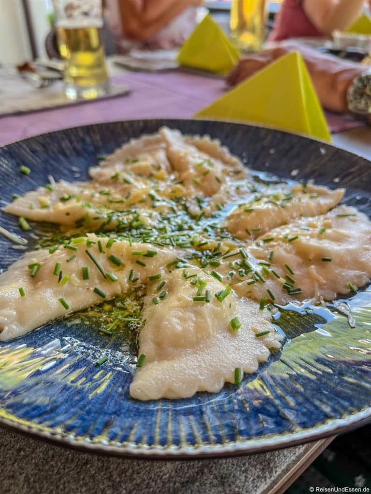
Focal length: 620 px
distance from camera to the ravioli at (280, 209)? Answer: approximately 45.1 centimeters
